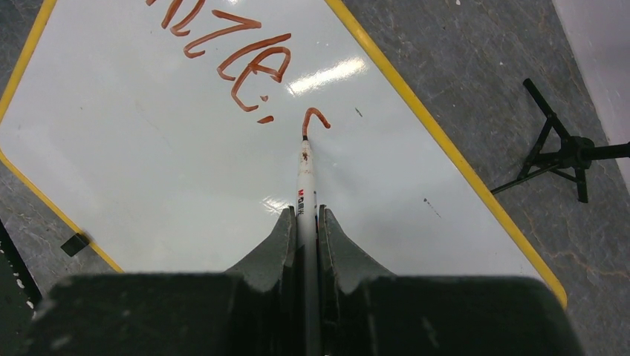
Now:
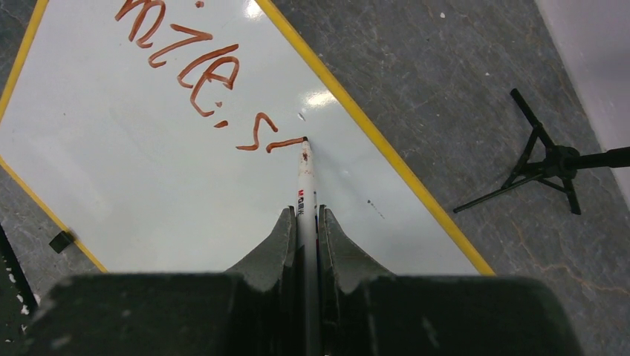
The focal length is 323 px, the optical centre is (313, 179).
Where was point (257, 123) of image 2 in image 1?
[307, 119]
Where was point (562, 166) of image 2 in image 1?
[579, 157]
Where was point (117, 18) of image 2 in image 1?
[149, 3]
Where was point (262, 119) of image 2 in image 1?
[313, 114]
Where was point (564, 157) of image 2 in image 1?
[581, 148]
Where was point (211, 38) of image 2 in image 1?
[259, 26]
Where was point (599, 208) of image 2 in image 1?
[604, 195]
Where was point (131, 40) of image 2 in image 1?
[164, 27]
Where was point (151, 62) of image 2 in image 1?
[187, 52]
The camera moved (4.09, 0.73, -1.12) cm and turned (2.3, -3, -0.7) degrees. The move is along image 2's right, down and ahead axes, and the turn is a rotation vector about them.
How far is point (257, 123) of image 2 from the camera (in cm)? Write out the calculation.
Same point in image 1: (307, 119)
Lens distortion: small
Without the rotation = (307, 119) rotated by (-2.3, 3, 0.7) degrees = (325, 132)
Parallax in x = 325 - 257 = 68 px
Pixels from centre = 325 - 313 = 12 px
Depth = (focal length * move right - pixels from centre * move ahead) / parallax = (323 * 4.09 - 12 * (-1.12)) / 68 = (1321.07 - (-13.44)) / 68 = 1334.51 / 68 = 19.6 cm
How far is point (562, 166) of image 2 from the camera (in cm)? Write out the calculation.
Same point in image 1: (579, 157)
Lens distortion: small
Without the rotation = (579, 157) rotated by (-2.3, 3, 0.7) degrees = (608, 173)
Parallax in x = 608 - 562 = 46 px
Pixels from centre = 608 - 313 = 295 px
Depth = (focal length * move right - pixels from centre * move ahead) / parallax = (323 * 4.09 - 295 * (-1.12)) / 46 = (1321.07 - (-330.4)) / 46 = 1651.47 / 46 = 35.9 cm
